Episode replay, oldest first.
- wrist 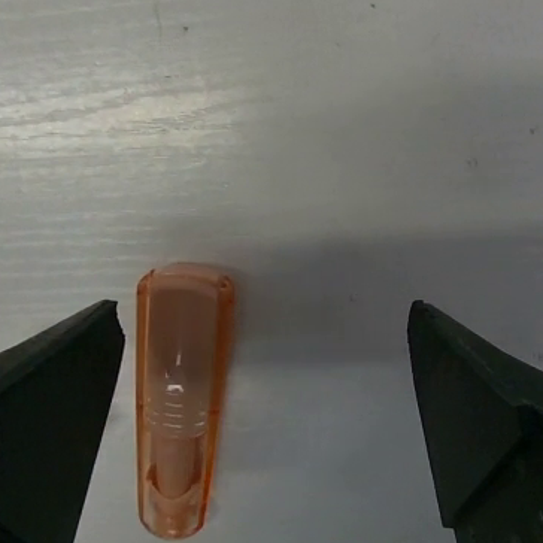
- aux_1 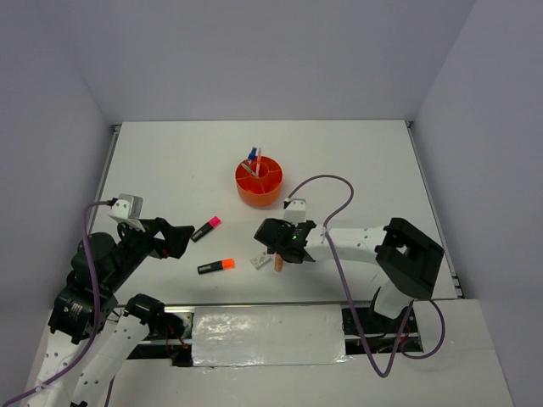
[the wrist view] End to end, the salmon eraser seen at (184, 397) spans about 9 centimetres.
